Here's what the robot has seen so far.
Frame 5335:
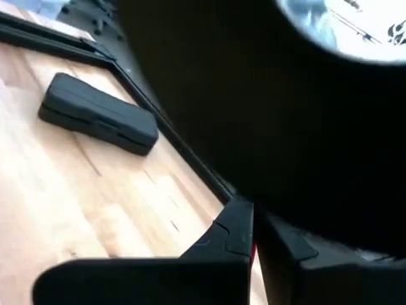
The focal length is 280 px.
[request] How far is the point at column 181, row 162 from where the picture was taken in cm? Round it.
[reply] 49 centimeters
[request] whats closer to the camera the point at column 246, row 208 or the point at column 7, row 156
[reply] The point at column 246, row 208
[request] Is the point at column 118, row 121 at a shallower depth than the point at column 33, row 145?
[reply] Nope
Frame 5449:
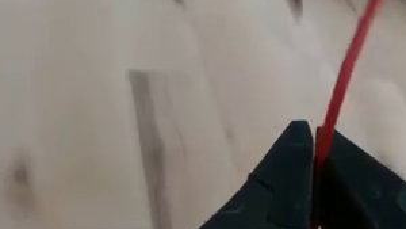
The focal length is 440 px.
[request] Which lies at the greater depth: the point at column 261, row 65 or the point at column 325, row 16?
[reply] The point at column 325, row 16
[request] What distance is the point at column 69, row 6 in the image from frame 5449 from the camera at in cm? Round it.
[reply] 27 centimeters
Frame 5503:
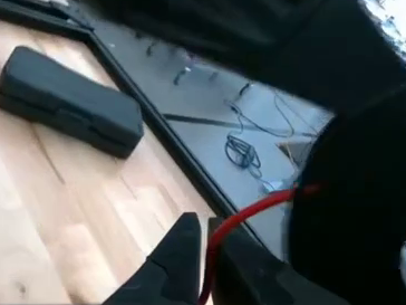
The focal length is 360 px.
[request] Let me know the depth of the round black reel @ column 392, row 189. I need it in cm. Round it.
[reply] 9 centimeters
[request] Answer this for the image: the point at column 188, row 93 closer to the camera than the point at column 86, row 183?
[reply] Nope
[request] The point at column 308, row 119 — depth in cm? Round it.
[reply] 441 centimeters
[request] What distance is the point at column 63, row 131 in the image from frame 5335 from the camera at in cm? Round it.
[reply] 38 centimeters
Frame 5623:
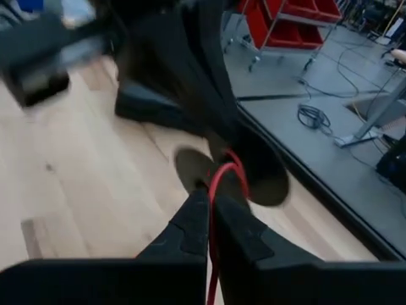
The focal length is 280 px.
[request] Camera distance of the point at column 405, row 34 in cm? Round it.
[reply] 452 centimeters
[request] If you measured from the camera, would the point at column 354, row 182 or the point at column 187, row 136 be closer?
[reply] The point at column 187, row 136
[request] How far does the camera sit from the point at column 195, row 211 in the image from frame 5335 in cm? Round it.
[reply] 41 centimeters
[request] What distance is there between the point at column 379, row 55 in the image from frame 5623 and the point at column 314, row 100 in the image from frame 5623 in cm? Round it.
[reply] 332 centimeters
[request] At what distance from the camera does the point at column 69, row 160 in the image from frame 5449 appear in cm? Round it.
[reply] 21 centimeters
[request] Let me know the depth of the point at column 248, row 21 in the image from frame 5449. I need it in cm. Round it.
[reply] 29 centimeters
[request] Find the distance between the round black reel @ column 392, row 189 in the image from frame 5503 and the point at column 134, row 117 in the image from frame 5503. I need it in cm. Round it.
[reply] 35 centimeters
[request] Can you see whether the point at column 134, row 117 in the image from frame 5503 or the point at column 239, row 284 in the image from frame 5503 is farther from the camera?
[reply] The point at column 134, row 117 in the image from frame 5503
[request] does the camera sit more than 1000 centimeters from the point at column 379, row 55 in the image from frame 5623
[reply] Nope
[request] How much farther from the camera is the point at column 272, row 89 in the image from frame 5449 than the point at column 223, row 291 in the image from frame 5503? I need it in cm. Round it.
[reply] 18 centimeters
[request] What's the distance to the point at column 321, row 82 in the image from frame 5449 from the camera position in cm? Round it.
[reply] 27 centimeters
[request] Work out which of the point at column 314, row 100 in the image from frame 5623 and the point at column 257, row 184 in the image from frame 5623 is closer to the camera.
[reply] The point at column 257, row 184 in the image from frame 5623
